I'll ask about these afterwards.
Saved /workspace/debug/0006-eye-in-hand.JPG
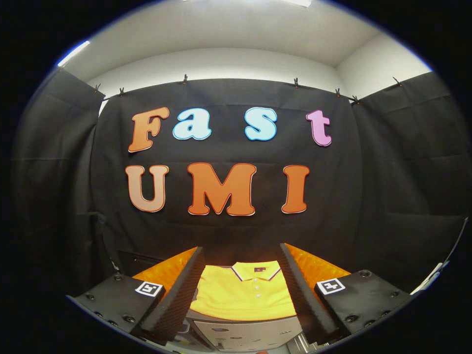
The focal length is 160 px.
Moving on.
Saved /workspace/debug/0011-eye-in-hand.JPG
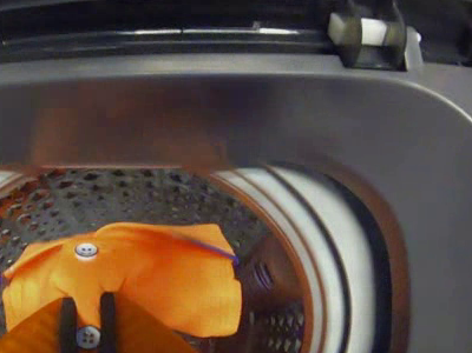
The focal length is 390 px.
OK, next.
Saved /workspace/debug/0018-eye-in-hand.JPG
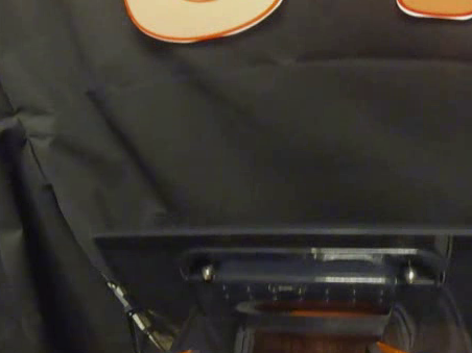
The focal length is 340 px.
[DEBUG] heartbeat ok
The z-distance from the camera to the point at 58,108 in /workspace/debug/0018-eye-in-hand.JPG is 0.619 metres.
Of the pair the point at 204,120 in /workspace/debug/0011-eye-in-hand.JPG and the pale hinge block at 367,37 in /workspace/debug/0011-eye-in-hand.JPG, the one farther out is the point at 204,120 in /workspace/debug/0011-eye-in-hand.JPG.
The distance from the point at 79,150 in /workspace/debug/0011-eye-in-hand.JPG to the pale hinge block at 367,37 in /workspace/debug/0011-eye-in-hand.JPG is 0.150 metres.
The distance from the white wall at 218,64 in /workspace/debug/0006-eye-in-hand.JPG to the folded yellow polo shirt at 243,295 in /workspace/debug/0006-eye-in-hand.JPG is 1.793 metres.
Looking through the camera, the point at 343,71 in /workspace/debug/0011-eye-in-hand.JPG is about 0.141 metres away.
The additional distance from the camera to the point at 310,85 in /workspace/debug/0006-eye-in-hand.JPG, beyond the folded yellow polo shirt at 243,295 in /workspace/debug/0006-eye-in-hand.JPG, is 0.861 metres.
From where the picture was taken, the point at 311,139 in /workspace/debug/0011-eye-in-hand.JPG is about 0.179 metres away.
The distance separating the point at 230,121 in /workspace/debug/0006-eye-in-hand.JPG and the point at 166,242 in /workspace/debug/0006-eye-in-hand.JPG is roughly 0.969 metres.
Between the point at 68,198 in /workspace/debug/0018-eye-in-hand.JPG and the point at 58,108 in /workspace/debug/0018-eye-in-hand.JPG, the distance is 0.221 metres.
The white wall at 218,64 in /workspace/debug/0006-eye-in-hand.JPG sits 1.138 metres from the camera.
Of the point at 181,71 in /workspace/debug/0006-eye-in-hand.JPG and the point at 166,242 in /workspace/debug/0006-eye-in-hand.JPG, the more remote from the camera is the point at 181,71 in /workspace/debug/0006-eye-in-hand.JPG.
